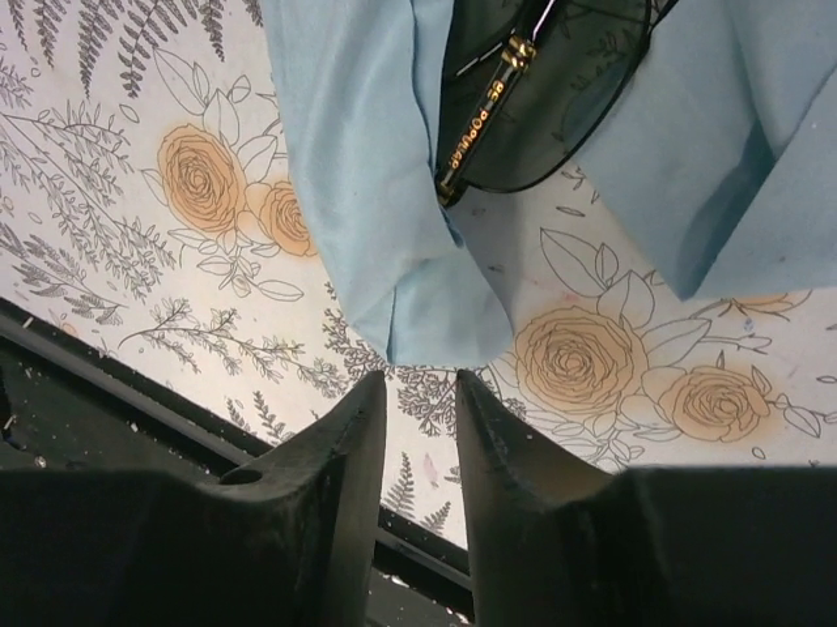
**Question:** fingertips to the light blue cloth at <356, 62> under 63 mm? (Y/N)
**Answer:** N

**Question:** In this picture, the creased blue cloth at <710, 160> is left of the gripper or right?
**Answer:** Right!

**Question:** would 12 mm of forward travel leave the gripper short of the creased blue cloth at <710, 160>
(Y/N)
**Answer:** Y

